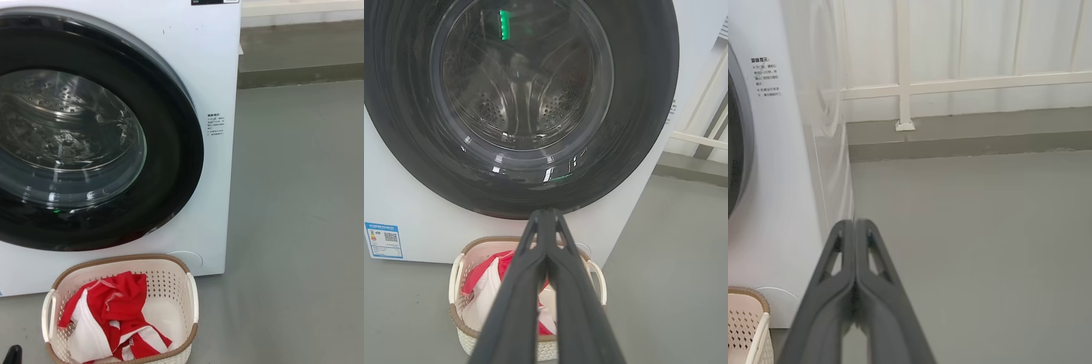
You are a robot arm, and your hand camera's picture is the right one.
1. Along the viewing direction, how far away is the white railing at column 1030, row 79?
145.0 centimetres.
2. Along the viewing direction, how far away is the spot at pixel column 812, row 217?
51.4 centimetres.
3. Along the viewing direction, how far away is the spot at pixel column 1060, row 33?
149.6 centimetres.
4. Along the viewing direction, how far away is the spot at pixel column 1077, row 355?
64.6 centimetres.
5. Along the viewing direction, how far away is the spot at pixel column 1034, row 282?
80.8 centimetres.
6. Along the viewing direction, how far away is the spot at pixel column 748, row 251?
53.7 centimetres.
